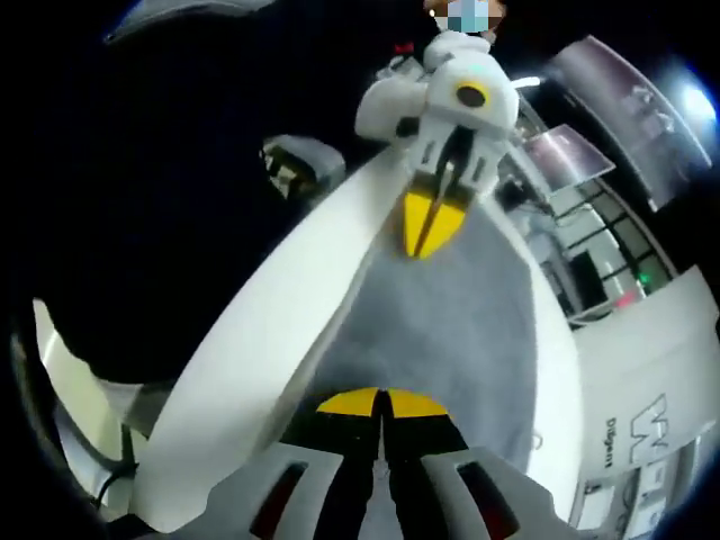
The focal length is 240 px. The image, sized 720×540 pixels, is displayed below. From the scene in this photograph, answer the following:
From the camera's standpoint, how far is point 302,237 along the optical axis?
0.480 ft

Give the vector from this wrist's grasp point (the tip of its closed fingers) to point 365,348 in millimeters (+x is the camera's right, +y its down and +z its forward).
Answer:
(-18, -15, 12)

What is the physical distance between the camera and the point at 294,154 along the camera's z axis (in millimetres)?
350

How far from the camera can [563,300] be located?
2.03 meters

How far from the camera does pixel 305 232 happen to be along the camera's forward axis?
14.9 centimetres

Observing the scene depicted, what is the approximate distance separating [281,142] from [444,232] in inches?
13.09

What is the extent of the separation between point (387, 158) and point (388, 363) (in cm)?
23.4

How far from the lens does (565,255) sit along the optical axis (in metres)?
2.14

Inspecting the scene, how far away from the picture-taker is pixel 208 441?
6.7cm

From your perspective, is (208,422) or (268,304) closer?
(208,422)

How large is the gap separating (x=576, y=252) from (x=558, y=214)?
4.242ft

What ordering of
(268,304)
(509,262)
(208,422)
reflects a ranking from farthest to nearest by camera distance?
(509,262)
(268,304)
(208,422)

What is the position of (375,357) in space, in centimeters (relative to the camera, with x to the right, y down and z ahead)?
(-0.1, 4.7, 14.0)

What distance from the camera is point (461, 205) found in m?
0.17

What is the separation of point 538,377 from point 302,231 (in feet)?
1.34

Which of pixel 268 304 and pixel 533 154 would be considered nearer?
pixel 268 304

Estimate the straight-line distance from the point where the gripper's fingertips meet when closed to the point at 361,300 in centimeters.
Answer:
5.4

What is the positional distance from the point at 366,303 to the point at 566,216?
5595 mm

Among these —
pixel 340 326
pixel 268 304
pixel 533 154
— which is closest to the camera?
pixel 268 304

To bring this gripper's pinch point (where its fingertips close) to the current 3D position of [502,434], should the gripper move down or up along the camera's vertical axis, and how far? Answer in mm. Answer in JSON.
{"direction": "down", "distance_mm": 110}

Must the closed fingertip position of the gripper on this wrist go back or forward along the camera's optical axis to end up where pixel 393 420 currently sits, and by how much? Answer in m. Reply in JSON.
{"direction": "back", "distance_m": 0.046}

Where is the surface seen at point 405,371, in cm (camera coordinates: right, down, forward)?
(1.9, 6.1, 14.9)

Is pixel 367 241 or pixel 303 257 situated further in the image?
pixel 367 241

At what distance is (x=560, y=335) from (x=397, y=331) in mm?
692

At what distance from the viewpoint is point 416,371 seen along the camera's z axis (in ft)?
0.51

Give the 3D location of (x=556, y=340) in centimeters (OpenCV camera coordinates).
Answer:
(48.2, 16.1, 49.2)

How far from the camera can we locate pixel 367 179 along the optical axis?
0.22 m
